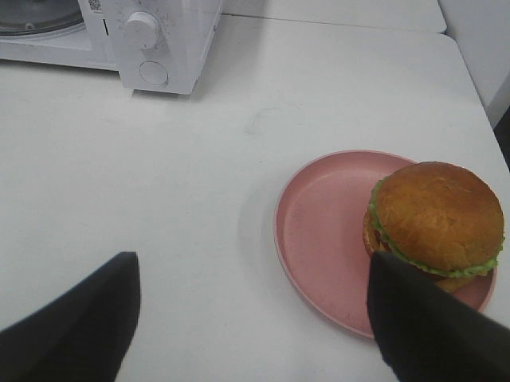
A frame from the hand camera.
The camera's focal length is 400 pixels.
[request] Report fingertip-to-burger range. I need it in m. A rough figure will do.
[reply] 0.23 m
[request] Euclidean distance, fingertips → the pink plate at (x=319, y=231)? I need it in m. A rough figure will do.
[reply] 0.29 m
